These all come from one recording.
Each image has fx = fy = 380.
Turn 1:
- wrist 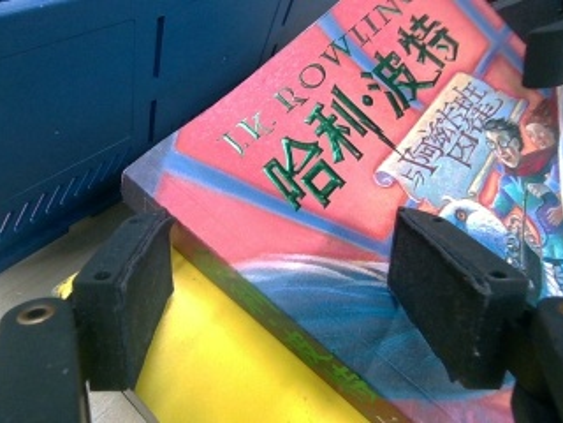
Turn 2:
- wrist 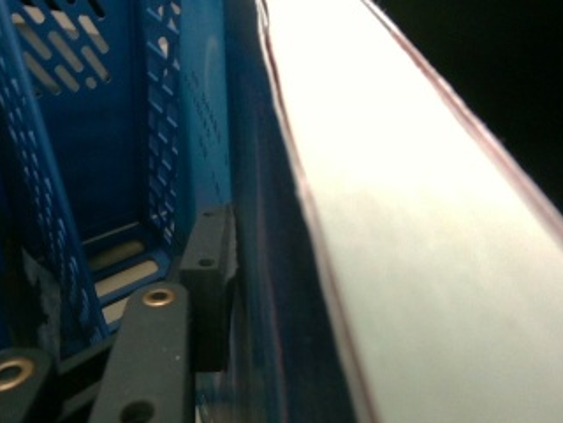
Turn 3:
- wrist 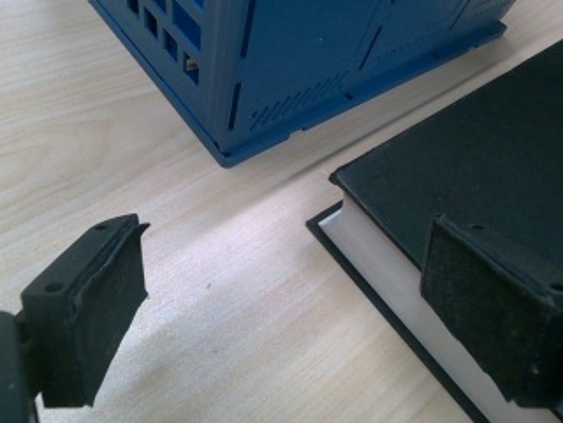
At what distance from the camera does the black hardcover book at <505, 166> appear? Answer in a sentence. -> The black hardcover book at <505, 166> appears at a camera distance of 16.3 cm.
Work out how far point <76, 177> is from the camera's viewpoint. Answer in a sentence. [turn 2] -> Point <76, 177> sits 26.4 cm from the camera.
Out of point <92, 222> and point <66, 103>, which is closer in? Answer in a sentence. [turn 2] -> Point <92, 222> and point <66, 103> differ in depth, and the closer of them is point <66, 103>.
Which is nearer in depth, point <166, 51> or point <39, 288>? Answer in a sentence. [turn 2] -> Of point <166, 51> and point <39, 288>, the lower depth value goes to point <166, 51>.
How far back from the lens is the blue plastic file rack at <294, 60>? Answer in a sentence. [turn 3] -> Measured from the camera, the blue plastic file rack at <294, 60> is 15.3 cm away.
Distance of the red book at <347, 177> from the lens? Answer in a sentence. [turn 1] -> Measured from the camera, the red book at <347, 177> is 12.5 cm away.
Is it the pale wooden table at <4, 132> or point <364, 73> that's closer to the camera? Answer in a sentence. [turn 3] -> Weighing the pale wooden table at <4, 132> against point <364, 73> for camera distance, the nearer is the pale wooden table at <4, 132>.
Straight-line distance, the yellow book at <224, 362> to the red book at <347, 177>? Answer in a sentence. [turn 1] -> Between the yellow book at <224, 362> and the red book at <347, 177>, the distance is 6.7 cm.
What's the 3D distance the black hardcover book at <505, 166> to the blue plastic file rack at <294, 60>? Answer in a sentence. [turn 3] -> From the black hardcover book at <505, 166> to the blue plastic file rack at <294, 60> it is 9.6 cm.
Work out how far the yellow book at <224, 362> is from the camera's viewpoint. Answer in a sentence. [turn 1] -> The camera is separated from the yellow book at <224, 362> by 9.6 cm.
